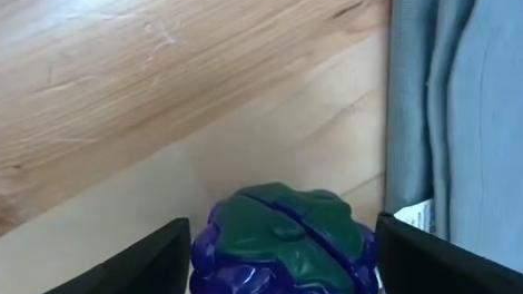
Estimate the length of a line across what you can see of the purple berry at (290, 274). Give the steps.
Physical size ≈ 4.7 cm
Edge pixels: (191, 274), (376, 274)
Apparent size = 376 - 191 = 185 px
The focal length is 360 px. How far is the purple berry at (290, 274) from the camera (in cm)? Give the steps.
Distance = focal length · physical size / apparent size = 360 · 4.7 / 185 = 9.1 cm
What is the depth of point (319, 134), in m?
0.12
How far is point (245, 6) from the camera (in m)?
0.10
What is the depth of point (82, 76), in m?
0.10
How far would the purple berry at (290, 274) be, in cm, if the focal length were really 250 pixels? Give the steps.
Distance = focal length · physical size / apparent size = 250 · 4.7 / 185 = 6.4 cm
